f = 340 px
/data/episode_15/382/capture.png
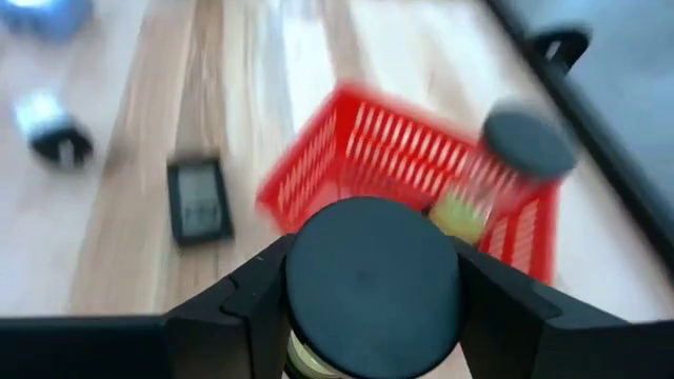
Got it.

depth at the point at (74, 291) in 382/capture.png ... 18.6 centimeters
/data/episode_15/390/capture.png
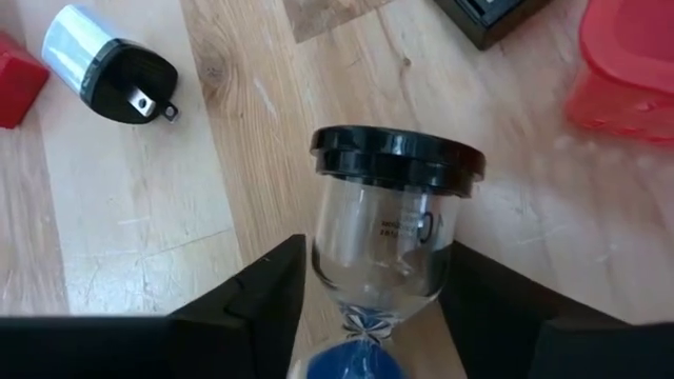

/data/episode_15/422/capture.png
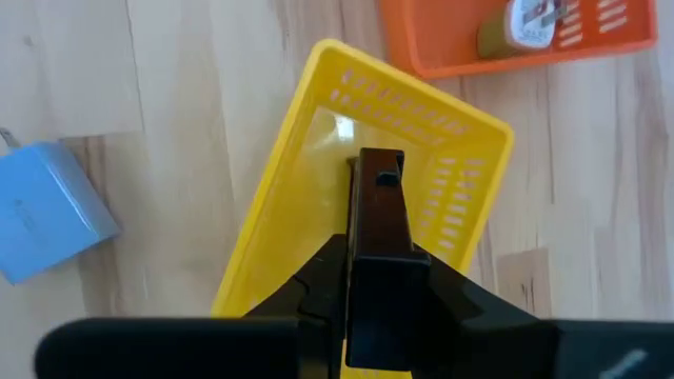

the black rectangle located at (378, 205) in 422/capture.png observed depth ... 9.8 centimeters
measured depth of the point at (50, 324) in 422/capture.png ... 18.7 centimeters
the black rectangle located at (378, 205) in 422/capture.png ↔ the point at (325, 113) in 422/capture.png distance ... 12.8 centimeters
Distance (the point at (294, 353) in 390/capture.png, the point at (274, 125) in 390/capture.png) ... 8.2 centimeters
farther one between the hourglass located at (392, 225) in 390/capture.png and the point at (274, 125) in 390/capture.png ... the point at (274, 125) in 390/capture.png
